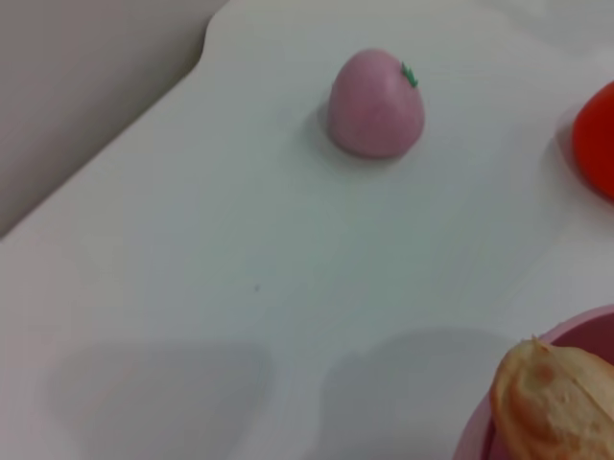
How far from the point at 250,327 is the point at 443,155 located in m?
0.168

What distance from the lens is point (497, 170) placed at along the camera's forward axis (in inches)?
14.61

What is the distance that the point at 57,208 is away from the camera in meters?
0.347

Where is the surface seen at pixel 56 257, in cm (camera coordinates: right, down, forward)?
(-13.7, 1.4, 33.0)

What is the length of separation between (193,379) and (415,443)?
113 mm

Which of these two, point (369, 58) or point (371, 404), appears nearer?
point (371, 404)

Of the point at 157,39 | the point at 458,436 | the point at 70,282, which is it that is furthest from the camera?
the point at 157,39

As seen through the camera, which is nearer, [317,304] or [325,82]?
[317,304]

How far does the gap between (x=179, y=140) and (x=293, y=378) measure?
172mm

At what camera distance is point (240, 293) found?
321 mm

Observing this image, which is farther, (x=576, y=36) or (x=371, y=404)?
(x=576, y=36)

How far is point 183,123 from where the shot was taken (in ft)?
1.262

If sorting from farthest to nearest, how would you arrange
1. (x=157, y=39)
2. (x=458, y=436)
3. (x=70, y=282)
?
(x=157, y=39) → (x=70, y=282) → (x=458, y=436)

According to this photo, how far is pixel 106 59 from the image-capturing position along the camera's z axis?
368 millimetres

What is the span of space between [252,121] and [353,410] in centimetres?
19.8

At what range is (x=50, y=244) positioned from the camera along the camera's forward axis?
0.334m

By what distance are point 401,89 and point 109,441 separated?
24.7 cm

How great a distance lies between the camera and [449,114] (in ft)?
1.297

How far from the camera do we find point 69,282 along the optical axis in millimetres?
322

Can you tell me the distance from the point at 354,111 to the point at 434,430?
0.600 feet

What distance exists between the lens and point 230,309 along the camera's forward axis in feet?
1.036

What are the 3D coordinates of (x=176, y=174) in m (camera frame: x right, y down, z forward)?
(-0.077, -0.036, 0.363)

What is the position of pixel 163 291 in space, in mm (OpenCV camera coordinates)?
(-75, 33, 320)
